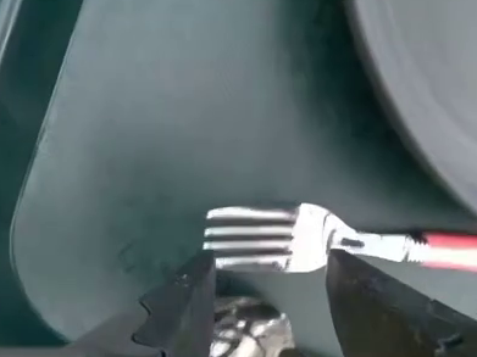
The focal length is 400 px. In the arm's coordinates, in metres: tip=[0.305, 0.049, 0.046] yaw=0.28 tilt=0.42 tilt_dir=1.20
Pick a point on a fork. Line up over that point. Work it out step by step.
Fork: pixel (378, 245)
Spot straight below the gripper: (234, 252)
Offset right in the image ≈ 0.062 m
Offset up in the image ≈ 0.000 m
Image right, in the arm's axes = (cos(yaw), sin(yaw)) = (cos(0.28), sin(0.28)) = (0.961, 0.276)
Image up, in the arm's axes = (-sin(yaw), cos(yaw)) = (-0.276, 0.961)
Move = offset right × image right + offset up × image up = 0.062 × (0.961, 0.276) + 0.000 × (-0.276, 0.961) = (0.060, 0.017) m
Goal = tip + move = (0.305, 0.049) + (0.060, 0.017) = (0.365, 0.066) m
Length of the move = √(0.060² + 0.017²) = 0.062 m
Already lined up (within 0.02 m)? 0.062 ≥ 0.02, so no
